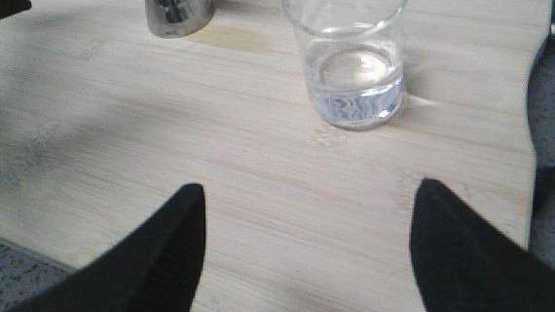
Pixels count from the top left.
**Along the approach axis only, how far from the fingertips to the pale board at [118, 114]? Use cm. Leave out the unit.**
12.2

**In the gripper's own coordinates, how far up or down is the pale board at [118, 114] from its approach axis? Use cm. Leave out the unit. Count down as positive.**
2.7

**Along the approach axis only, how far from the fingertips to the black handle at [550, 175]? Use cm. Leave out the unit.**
6.7

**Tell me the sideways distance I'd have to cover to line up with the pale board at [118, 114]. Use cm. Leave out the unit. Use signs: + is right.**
-9.7

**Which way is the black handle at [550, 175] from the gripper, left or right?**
right

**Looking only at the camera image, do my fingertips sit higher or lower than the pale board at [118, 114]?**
lower

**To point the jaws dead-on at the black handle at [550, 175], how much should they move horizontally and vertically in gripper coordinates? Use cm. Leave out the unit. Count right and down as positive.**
[9.4, 3.0]

